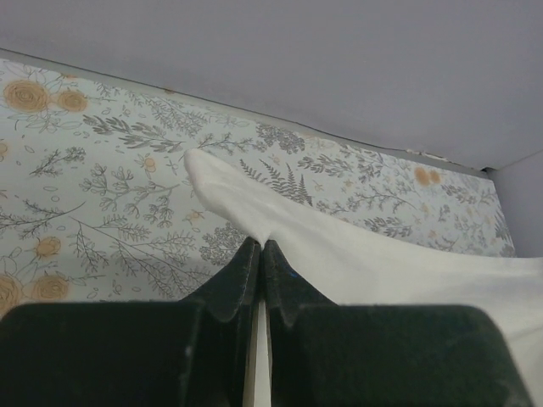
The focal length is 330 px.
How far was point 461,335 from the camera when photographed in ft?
0.105

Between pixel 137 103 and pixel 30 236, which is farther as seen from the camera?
pixel 137 103

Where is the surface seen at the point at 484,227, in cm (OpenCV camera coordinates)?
(44.3, 4.2, 66.2)

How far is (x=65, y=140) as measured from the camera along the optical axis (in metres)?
0.343

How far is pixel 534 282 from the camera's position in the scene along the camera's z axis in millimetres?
347

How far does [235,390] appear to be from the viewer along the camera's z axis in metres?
0.061

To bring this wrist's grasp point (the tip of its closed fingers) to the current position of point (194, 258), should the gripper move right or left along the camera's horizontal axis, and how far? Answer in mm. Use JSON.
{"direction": "left", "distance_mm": 75}

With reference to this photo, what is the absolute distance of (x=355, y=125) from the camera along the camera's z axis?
1.811 feet

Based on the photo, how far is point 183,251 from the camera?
361 mm

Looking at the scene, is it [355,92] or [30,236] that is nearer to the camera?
[30,236]

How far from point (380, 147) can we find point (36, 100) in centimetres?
52.4

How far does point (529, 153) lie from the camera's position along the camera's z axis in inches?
27.90

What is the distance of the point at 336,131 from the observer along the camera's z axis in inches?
21.88

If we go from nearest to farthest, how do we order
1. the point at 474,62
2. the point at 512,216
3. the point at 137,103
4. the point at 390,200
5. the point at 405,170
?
the point at 137,103 < the point at 474,62 < the point at 390,200 < the point at 405,170 < the point at 512,216

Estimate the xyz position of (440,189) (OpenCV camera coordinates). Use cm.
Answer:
(33.8, -3.3, 63.5)

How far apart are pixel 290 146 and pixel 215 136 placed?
117 millimetres

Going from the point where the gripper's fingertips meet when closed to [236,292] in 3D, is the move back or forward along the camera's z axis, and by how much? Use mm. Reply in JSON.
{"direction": "back", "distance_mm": 63}

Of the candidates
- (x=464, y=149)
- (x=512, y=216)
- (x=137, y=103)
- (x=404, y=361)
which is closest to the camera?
(x=404, y=361)

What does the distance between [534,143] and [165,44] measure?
2.381 feet

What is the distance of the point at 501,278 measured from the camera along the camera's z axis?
330mm

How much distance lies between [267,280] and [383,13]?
0.372m

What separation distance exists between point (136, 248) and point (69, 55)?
0.784 ft

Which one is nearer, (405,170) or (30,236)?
(30,236)

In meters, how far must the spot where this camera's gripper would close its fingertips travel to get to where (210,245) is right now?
0.238

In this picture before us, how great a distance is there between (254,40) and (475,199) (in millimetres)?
567

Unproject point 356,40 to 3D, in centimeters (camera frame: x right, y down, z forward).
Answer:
(10.9, -19.7, 39.0)

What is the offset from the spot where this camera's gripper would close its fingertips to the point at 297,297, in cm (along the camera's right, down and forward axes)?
(0.9, 0.5, -6.6)
